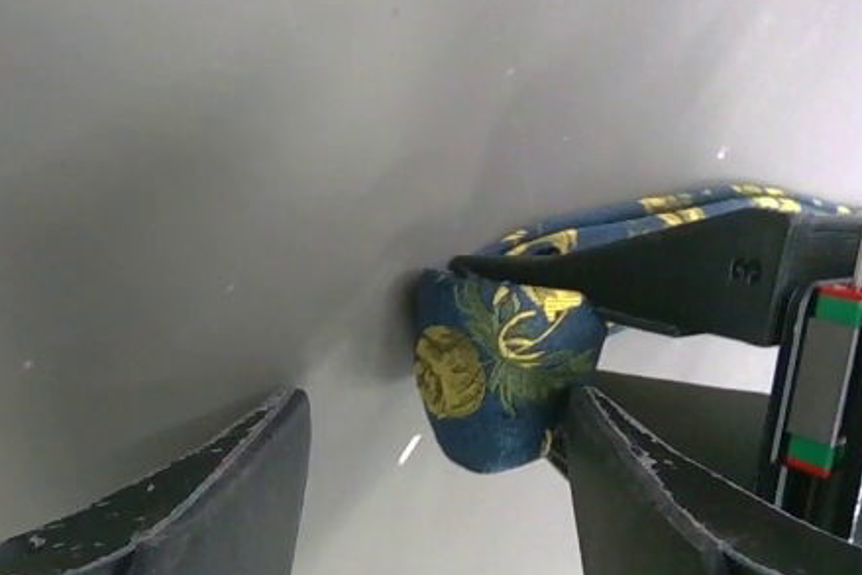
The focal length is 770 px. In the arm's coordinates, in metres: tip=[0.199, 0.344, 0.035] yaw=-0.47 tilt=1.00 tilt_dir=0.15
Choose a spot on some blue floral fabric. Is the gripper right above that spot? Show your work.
Blue floral fabric: at (503, 350)
Where the gripper would land: (350, 364)
Gap right in the image ≈ 0.005 m
Gap up in the image ≈ 0.012 m
Image right, in the arm's axes = (cos(yaw), sin(yaw)) = (cos(-0.47), sin(-0.47)) = (0.892, -0.453)
Image up, in the arm's axes = (-sin(yaw), cos(yaw)) = (0.453, 0.892)
Move = gap right · image right + gap up · image up = 0.005 · (0.892, -0.453) + 0.012 · (0.453, 0.892) = (0.010, 0.008) m
Target = tip + move = (0.199, 0.344) + (0.010, 0.008) = (0.209, 0.352) m
Length of the move = √(0.010² + 0.008²) = 0.013 m
Lined up (within 0.02 m)? 0.013 < 0.02, so yes
